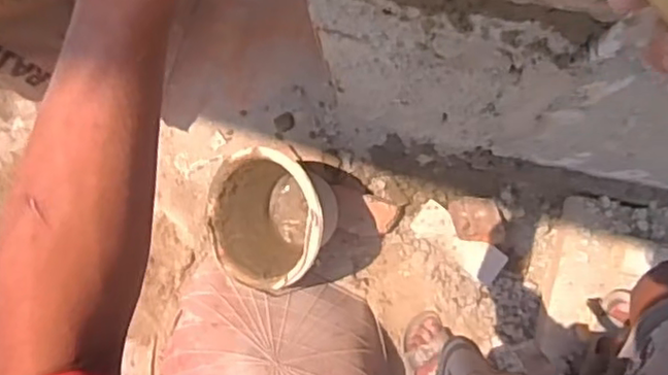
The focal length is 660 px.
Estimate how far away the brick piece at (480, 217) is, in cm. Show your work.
Endpoints: (451, 218), (503, 218)
True size: about 10.7 cm
Size in the image = 503 - 451 = 52 px
Depth = focal length * true size / size in the image = 660 * 10.7 / 52 = 135.8 cm
